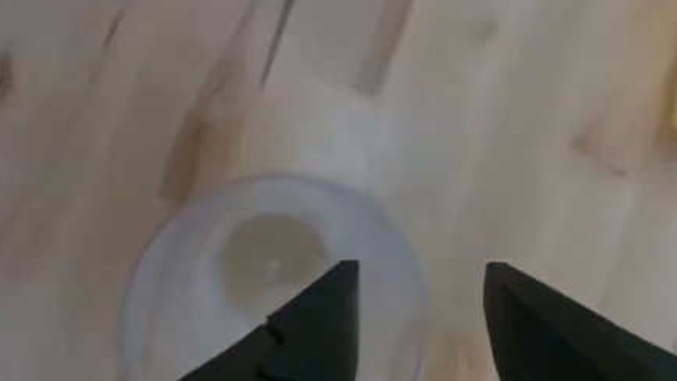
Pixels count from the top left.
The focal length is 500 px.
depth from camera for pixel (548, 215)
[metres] 0.212
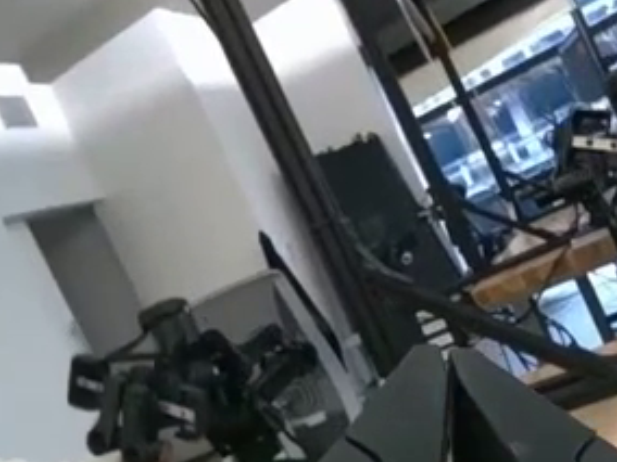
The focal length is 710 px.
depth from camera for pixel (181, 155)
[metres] 4.251
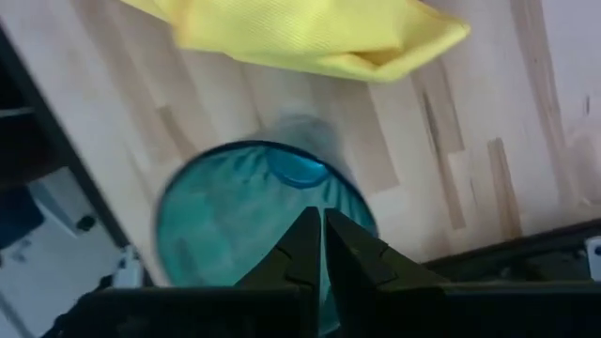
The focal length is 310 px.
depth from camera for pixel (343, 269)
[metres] 0.082
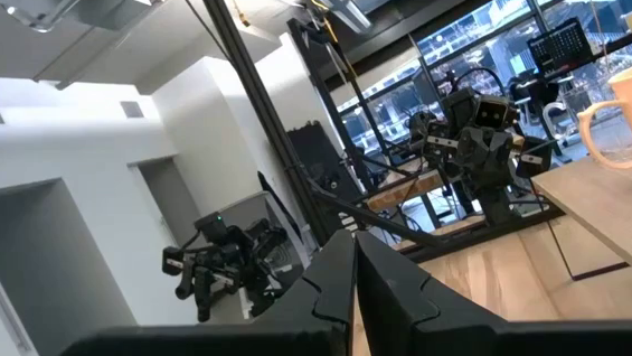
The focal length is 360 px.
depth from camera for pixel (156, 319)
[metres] 3.472
